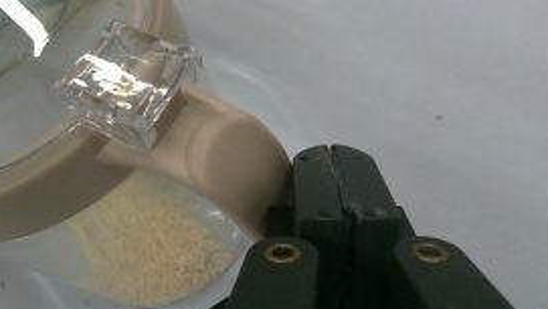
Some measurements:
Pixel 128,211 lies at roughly 7 inches from the camera.
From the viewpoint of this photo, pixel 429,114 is 7 inches away.
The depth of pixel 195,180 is 3 inches.
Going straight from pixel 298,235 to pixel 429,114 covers 5 inches.
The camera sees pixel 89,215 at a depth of 7 inches.
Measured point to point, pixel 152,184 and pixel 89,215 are 1 inch apart.
